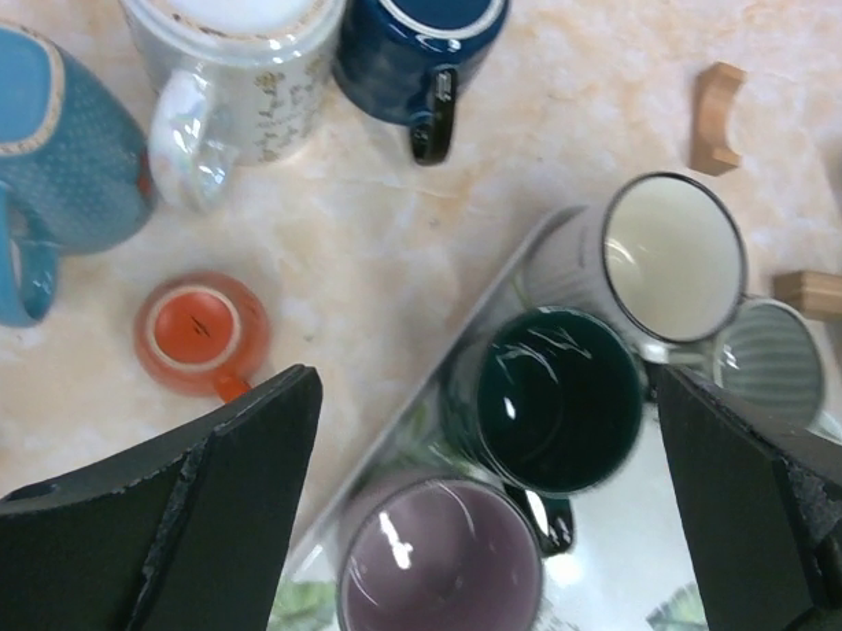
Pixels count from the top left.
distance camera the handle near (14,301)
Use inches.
9.3 inches, roughly.
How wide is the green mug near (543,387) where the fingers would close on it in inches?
The green mug near (543,387): about 3.5 inches.
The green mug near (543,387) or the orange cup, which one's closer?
The orange cup is closer.
